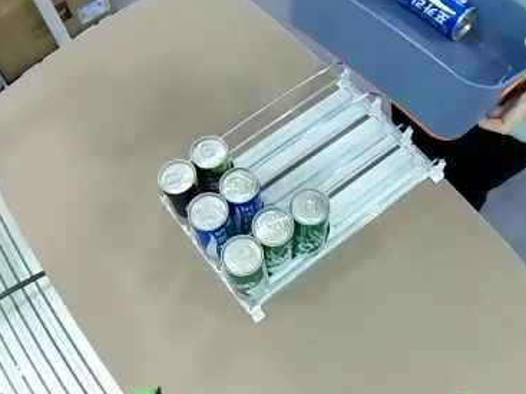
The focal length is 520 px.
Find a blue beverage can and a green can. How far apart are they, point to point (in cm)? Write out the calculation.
Blue beverage can: pixel (207, 211), depth ≈ 63.4 cm
Green can: pixel (242, 254), depth ≈ 61.9 cm
Offset in the image plane ≈ 7.1 cm
Depth offset = 63.4 − 61.9 = 1.5 cm
Distance = √(offset in the image plane² + depth offset²) = √(7.1² + 1.5²) = 7.3 cm
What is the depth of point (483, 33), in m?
0.600
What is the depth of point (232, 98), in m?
0.854
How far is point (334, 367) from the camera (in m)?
0.714
